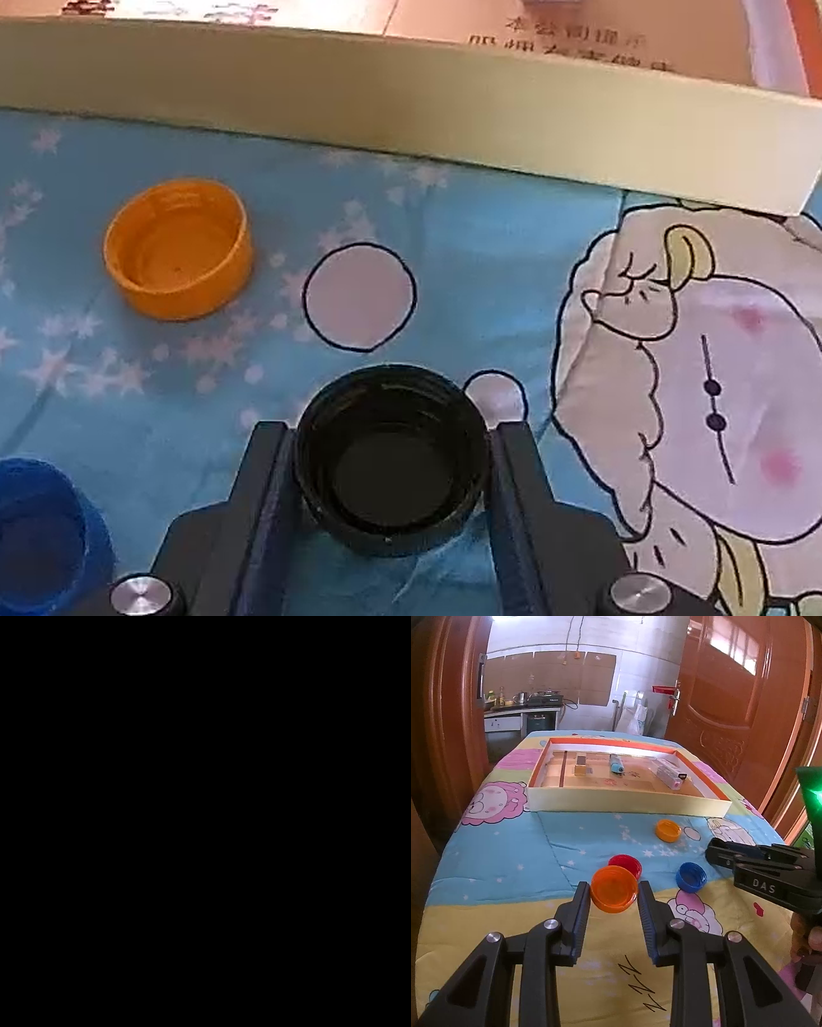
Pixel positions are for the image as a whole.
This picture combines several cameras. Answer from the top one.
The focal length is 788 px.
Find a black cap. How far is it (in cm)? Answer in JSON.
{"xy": [390, 477], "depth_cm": 12.3}
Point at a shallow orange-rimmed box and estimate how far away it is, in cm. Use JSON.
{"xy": [325, 98], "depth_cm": 17.3}
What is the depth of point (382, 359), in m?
0.145
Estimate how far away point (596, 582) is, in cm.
8.2
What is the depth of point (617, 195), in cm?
17.1
